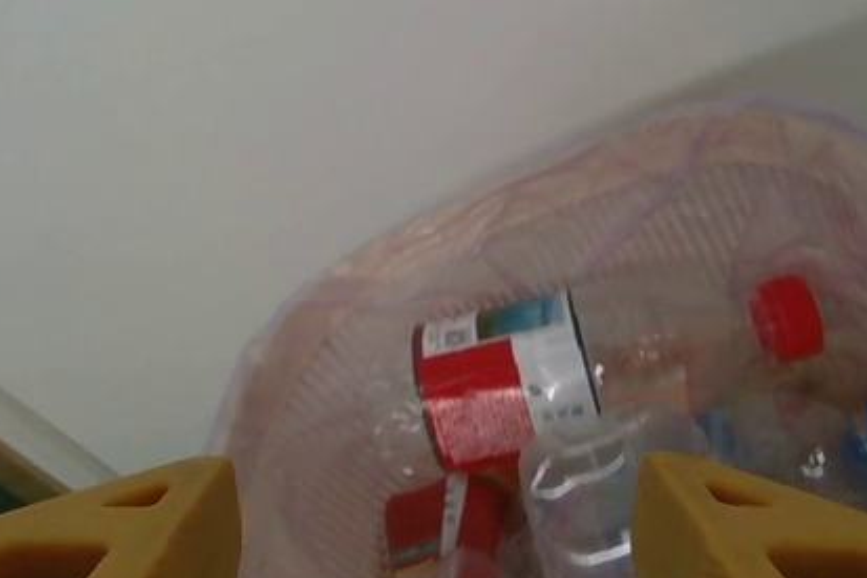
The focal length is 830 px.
The depth of the bin is 0.322 m.
Side to side, the width of the red cap near (784, 310) is about 0.024 m.
